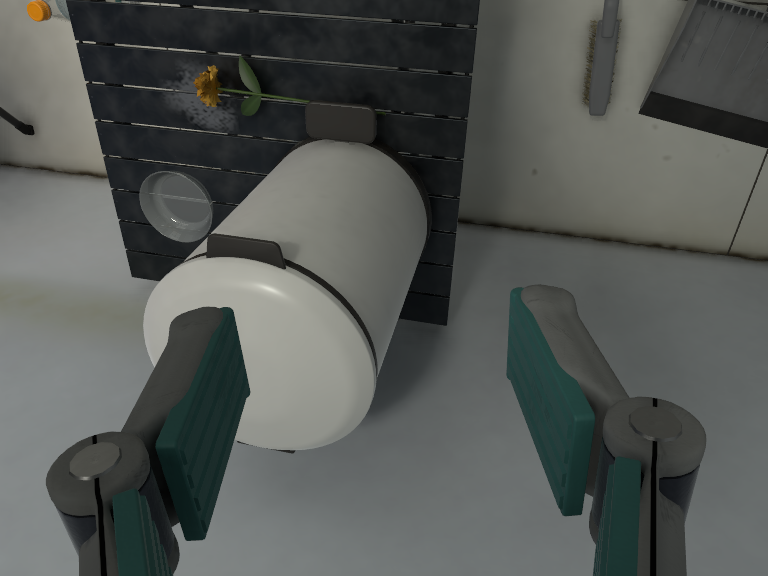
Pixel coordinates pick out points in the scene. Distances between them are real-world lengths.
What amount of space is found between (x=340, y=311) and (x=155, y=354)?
210mm

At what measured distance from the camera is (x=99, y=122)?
0.94 meters

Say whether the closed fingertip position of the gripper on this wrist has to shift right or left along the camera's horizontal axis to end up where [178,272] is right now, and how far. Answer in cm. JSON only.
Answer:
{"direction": "left", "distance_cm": 19.3}

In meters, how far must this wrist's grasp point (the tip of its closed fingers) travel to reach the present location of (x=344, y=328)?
0.44

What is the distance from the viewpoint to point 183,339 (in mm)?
127

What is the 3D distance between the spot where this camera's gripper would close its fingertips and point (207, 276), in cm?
46.5

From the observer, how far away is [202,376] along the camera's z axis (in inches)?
4.59

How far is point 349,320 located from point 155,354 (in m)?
0.21

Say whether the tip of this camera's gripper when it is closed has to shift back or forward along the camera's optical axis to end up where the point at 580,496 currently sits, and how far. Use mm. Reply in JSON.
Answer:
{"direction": "back", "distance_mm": 26}

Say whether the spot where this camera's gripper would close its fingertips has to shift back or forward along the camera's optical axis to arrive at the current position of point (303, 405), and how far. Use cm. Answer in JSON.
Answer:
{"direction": "forward", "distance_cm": 47.6}

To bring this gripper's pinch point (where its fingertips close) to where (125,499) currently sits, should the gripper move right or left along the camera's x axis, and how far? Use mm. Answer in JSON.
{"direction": "left", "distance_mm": 36}

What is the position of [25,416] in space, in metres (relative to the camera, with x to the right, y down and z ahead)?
(-0.494, 0.177, 0.852)

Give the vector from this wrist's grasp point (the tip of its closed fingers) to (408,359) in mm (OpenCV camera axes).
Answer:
(40, 95, 837)

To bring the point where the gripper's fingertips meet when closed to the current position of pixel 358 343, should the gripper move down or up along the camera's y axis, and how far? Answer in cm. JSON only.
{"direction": "down", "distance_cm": 3.5}

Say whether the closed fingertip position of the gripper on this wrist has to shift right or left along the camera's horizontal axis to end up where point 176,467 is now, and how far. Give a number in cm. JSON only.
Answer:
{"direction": "left", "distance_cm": 3.3}

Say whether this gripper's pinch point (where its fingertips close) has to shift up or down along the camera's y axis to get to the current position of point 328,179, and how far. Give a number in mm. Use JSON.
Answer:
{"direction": "up", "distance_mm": 145}

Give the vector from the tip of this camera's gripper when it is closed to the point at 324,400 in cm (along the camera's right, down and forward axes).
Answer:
(-5.7, 9.3, 47.2)

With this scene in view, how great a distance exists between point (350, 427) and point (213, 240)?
23.9 centimetres

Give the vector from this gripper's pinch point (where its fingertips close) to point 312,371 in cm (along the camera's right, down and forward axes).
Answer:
(-6.6, 6.2, 45.2)

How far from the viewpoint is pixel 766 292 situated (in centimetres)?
115.9
